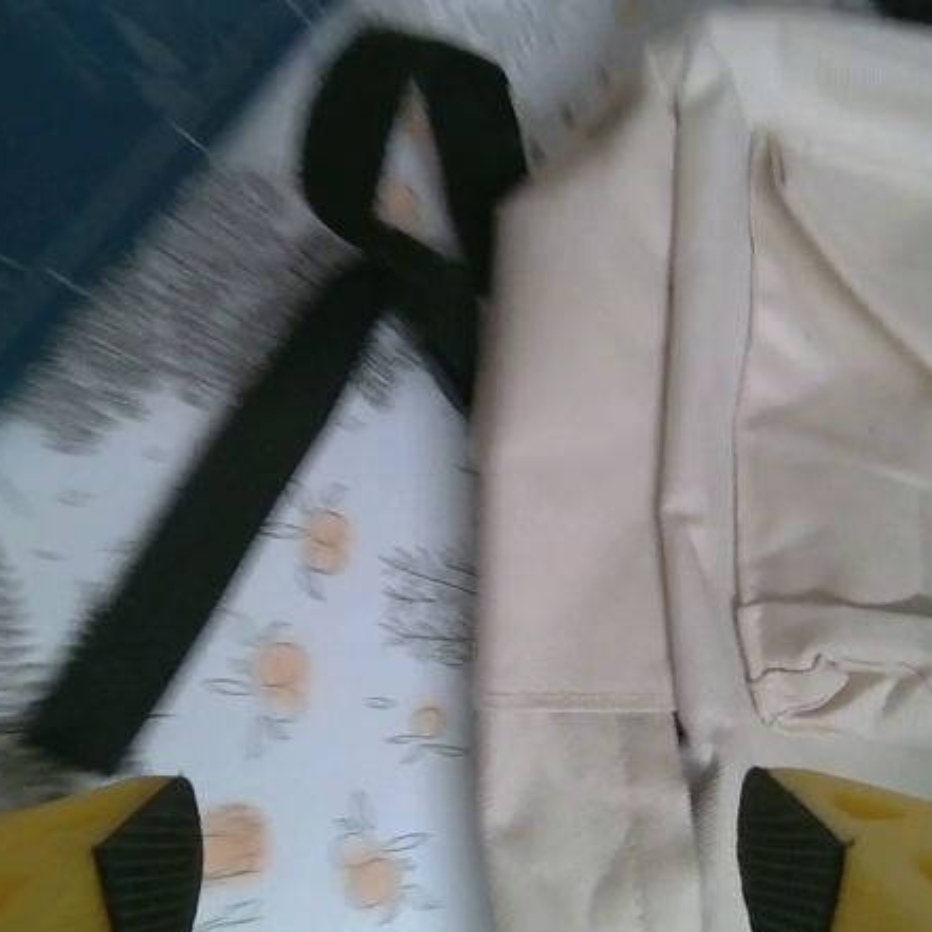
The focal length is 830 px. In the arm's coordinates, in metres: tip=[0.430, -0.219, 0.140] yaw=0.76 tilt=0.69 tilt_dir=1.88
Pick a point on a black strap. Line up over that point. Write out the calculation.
Black strap: at (256, 487)
Going straight down, the gripper lands at: (301, 716)
Gap right in the image ~ -0.013 m
Gap up in the image ~ 0.058 m
Image right, in the arm's axes = (cos(yaw), sin(yaw)) = (cos(0.76), sin(0.76)) = (0.725, 0.689)
Image up, in the arm's axes = (-sin(yaw), cos(yaw)) = (-0.689, 0.725)
Move = gap right * image right + gap up * image up = -0.013 * (0.725, 0.689) + 0.058 * (-0.689, 0.725) = (-0.049, 0.033) m
Target = tip + move = (0.430, -0.219) + (-0.049, 0.033) = (0.381, -0.186) m
Length of the move = sqrt((-0.049)**2 + 0.033**2) = 0.059 m
Lined up before the move (within 0.02 m)? 0.059 >= 0.02, so no
